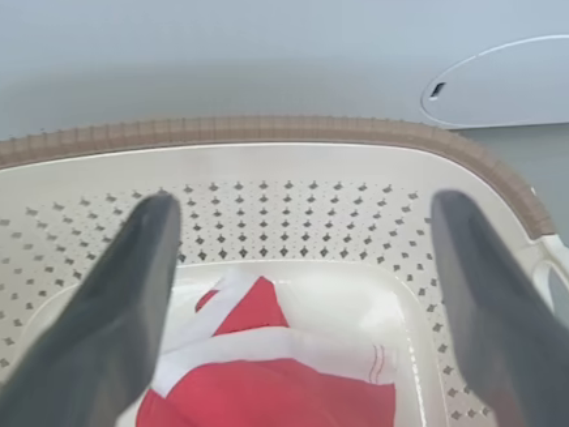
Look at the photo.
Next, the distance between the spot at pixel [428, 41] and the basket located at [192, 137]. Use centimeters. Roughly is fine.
13 centimeters
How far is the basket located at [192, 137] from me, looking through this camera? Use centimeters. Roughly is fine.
30 centimeters
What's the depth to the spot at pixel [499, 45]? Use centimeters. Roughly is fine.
32 centimeters
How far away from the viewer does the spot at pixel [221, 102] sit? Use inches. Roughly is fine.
14 inches
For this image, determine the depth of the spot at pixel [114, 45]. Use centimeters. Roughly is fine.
30 centimeters
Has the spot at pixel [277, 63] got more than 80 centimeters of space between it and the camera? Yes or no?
No
